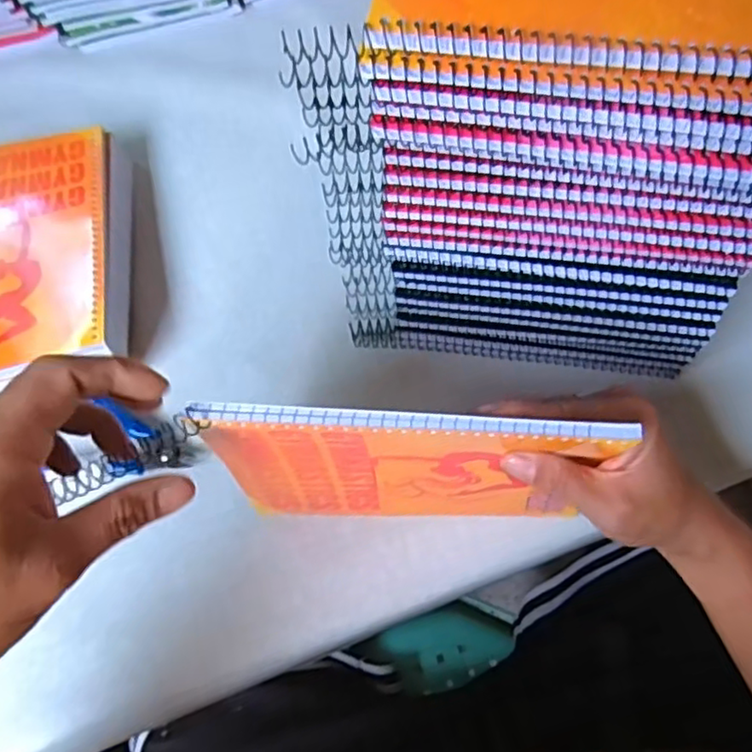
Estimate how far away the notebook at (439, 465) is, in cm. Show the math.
Endpoints: (184, 424), (639, 442)
Actual size ≈ 23.9 cm
Size in the image = √((639 − 184)² + (442 − 424)²) = 455 px
Focal length ≈ 630 px
Depth = focal length × actual size / size in the image = 630 × 23.9 / 455 = 33.1 cm
